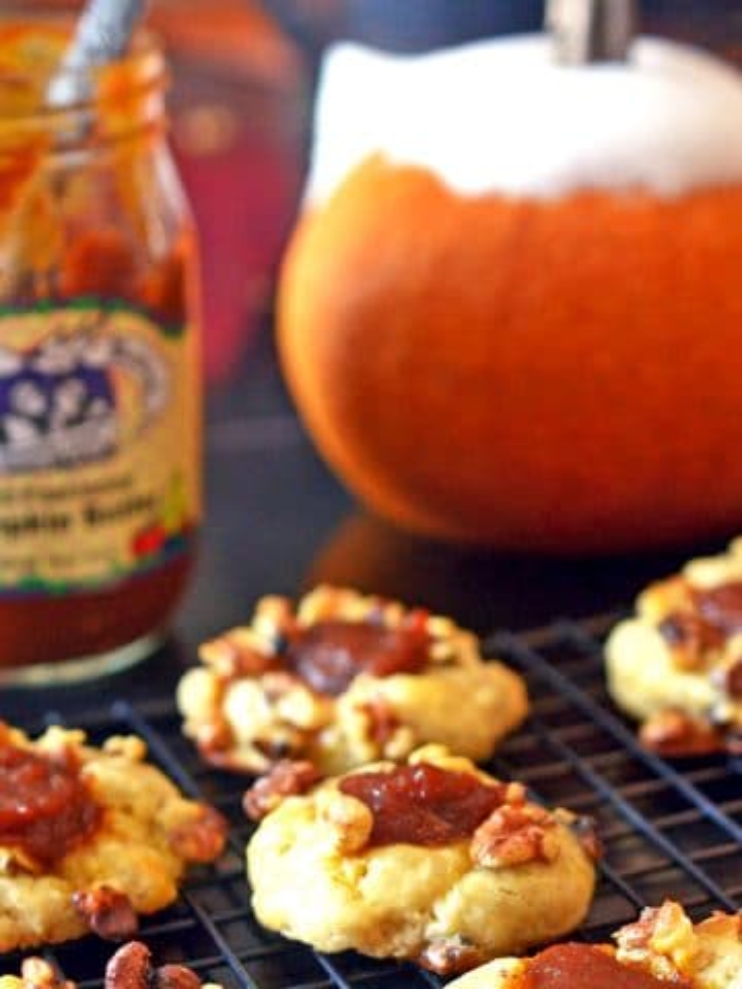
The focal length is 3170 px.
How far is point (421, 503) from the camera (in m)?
0.64
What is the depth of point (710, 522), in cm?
63.2
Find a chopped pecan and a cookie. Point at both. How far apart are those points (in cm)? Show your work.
Chopped pecan: pixel (514, 837), depth ≈ 48.8 cm
Cookie: pixel (415, 862), depth ≈ 48.6 cm
Offset in the image plane ≈ 1.6 cm
Depth offset = 48.8 - 48.6 = 0.2 cm
Distance = √(offset in the image plane² + depth offset²) = √(1.6² + 0.2²) = 1.6 cm
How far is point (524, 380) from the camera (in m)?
0.60
